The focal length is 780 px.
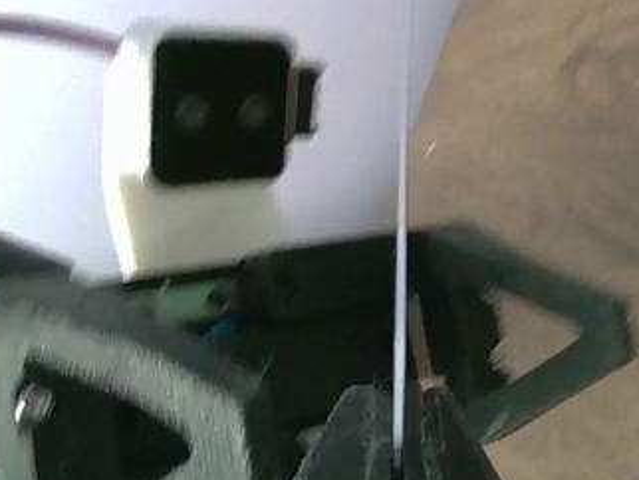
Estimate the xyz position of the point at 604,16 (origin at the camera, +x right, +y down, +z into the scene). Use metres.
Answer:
(0.178, -0.139, 0.459)

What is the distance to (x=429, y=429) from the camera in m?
0.081

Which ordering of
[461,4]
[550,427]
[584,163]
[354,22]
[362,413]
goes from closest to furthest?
[362,413], [550,427], [584,163], [461,4], [354,22]

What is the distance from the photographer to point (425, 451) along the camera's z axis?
0.257 ft

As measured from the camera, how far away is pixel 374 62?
72.7 cm

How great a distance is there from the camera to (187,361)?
13.6cm

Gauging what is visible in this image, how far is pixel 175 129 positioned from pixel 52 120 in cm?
50.4

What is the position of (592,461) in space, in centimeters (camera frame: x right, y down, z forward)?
(13.1, 10.6, 37.3)

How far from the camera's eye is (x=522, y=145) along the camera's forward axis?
1.665 ft

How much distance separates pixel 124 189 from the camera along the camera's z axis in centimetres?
21.2

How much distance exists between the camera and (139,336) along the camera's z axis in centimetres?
14.6

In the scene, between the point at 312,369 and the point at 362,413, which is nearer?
the point at 362,413

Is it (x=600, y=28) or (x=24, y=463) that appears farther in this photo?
(x=600, y=28)

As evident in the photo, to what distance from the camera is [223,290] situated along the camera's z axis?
21.6 cm

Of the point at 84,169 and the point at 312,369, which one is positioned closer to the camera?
the point at 312,369

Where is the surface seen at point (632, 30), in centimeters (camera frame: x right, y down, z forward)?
(18.3, -12.2, 43.0)

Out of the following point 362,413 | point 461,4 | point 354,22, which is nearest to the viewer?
point 362,413

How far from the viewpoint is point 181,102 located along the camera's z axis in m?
0.200

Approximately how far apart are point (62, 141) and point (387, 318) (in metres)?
0.508

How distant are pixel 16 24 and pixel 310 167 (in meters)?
0.279

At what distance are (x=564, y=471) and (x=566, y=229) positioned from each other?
132 mm

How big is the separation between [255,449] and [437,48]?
66.7cm

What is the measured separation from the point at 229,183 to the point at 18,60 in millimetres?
504
